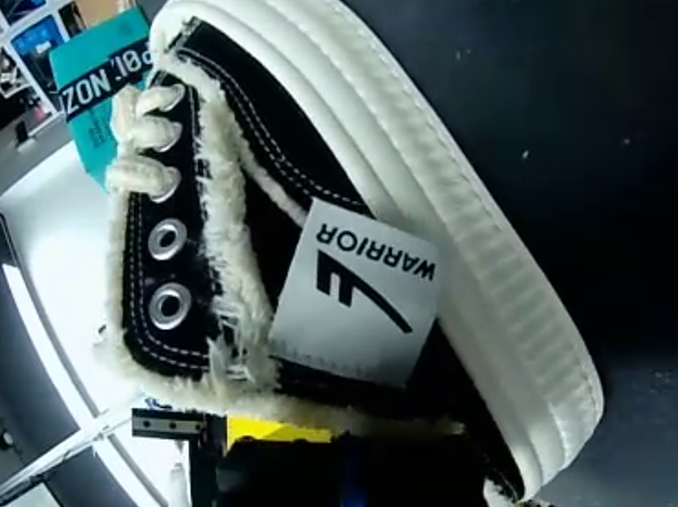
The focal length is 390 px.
Is the white label too wide to fit in the gripper, which opens to 0.02 metres? (yes/no) Answer: Yes.
Direction check: does moving the shoe to the shoebox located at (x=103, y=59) mean going left or right in the image? Answer: left
Quick one: is the shoe farther from the lens than the shoebox, or closer? Answer: closer
